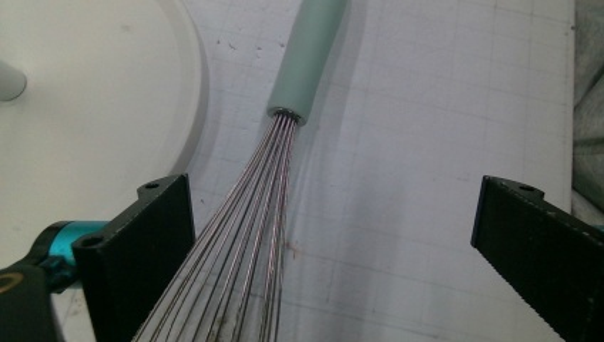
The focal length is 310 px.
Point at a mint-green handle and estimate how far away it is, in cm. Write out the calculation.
Location: (301, 77)
Opposite edges: (286, 50), (324, 63)
Apparent size = sqrt((324 - 286)^2 + (63 - 50)^2) = 40 px
Actual size: about 2.1 cm
Depth = focal length * actual size / apparent size = 310 * 2.1 / 40 = 16.3 cm
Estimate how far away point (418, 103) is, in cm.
18.2
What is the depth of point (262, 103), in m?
0.180
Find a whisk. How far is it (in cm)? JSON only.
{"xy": [218, 304], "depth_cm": 15.2}
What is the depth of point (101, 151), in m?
0.160
